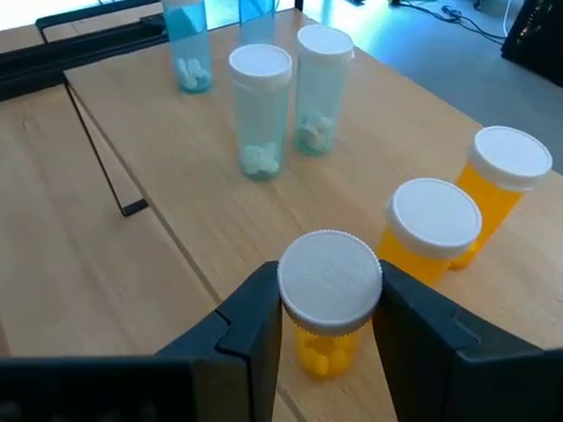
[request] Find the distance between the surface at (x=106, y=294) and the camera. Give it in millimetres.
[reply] 311 mm
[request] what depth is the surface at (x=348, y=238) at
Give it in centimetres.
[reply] 10.2 cm
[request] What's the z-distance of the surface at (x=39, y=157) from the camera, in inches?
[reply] 16.0 in
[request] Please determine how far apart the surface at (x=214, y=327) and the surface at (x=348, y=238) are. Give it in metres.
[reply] 0.047 m
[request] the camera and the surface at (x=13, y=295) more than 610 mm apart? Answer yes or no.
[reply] No
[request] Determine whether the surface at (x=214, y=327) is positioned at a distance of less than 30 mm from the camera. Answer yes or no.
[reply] No
